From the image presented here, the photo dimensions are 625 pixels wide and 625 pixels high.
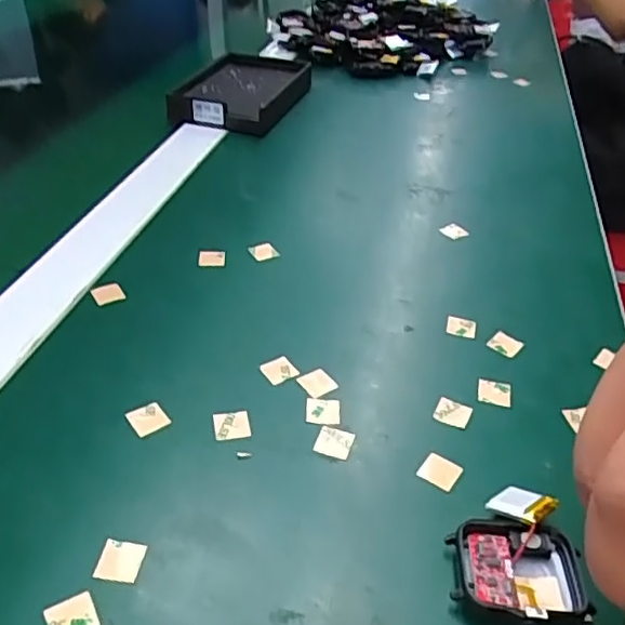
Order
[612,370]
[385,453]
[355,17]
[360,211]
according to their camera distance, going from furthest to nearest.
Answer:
1. [355,17]
2. [360,211]
3. [385,453]
4. [612,370]

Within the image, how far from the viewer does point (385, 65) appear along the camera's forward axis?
69.4cm

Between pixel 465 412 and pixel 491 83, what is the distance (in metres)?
0.500

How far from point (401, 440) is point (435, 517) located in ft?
0.130

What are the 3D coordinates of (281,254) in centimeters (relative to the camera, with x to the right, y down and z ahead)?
(-1.9, -3.6, 40.3)

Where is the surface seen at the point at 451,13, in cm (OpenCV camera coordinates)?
(16.8, -36.1, 78.3)

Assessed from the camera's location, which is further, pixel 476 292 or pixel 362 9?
pixel 362 9

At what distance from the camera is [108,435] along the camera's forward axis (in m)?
0.283

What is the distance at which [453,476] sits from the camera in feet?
0.901

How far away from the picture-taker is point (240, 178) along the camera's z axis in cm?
48.0

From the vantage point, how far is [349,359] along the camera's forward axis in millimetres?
330

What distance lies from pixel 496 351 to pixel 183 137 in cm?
34.5

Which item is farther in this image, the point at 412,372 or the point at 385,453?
the point at 412,372

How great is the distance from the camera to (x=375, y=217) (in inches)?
17.56

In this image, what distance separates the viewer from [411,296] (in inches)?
14.67

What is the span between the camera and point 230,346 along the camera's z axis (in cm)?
33.0

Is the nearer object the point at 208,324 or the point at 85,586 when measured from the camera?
the point at 85,586

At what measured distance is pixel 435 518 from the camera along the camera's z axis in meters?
0.259

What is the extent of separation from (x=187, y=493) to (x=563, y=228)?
331mm

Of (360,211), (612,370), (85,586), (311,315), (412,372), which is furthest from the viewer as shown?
(360,211)

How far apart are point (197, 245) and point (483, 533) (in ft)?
0.795

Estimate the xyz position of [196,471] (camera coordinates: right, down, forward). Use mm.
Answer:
(-49, 67, 270)

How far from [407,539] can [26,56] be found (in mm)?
1091
